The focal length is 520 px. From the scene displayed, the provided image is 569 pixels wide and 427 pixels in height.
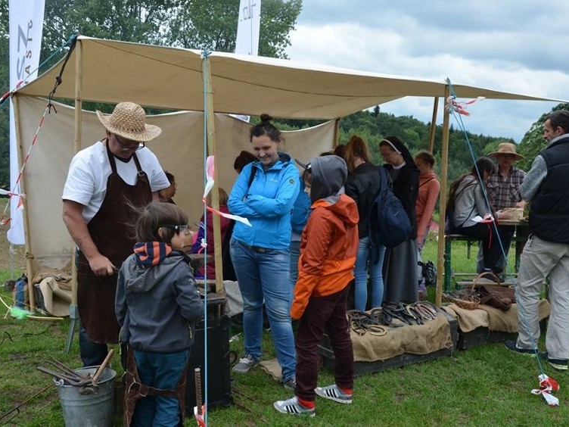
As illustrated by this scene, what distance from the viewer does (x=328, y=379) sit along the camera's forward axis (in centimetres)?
370

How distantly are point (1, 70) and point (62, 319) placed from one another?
68.0 feet

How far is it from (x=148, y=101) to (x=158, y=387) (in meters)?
3.85

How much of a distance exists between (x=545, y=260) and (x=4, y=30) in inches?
919

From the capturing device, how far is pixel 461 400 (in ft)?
11.5

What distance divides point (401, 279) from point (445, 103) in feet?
5.33

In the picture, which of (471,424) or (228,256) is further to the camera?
(228,256)

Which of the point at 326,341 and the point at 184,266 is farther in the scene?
the point at 326,341

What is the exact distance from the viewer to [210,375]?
312cm

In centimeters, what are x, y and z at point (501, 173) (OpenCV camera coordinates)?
(254, -47, 614)

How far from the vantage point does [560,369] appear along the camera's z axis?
4041 millimetres

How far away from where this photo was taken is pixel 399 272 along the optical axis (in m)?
4.85

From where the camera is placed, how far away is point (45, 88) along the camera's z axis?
4971 mm

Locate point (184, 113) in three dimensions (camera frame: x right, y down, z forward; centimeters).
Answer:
(-124, -123, 645)

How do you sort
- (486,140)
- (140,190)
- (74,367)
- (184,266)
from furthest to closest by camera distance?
1. (486,140)
2. (74,367)
3. (140,190)
4. (184,266)

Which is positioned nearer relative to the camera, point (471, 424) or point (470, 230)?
point (471, 424)

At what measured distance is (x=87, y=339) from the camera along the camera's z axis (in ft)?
9.75

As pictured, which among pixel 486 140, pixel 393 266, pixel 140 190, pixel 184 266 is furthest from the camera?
pixel 486 140

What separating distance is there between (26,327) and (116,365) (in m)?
1.46

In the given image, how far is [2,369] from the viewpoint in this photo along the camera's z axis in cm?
372

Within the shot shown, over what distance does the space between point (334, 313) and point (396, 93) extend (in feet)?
8.30

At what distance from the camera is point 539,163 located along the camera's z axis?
13.2 feet

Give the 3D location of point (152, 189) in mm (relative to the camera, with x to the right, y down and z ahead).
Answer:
(-781, -141, 3088)
